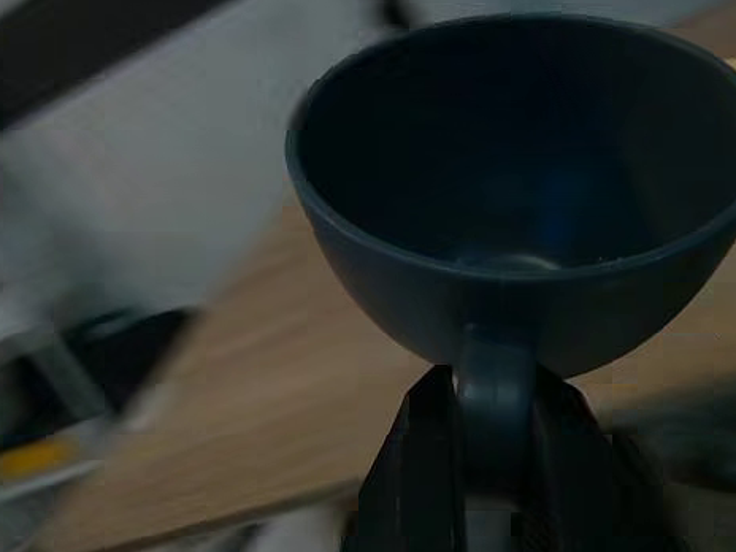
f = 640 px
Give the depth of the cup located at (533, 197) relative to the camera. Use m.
0.17

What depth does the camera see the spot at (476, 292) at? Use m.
0.09

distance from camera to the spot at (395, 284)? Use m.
0.10

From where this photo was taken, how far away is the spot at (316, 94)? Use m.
0.13

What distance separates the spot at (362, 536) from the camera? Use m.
0.07

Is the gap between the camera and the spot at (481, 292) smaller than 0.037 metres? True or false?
false

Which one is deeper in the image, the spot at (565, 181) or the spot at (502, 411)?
spot at (565, 181)

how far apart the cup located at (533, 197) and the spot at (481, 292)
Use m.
0.09

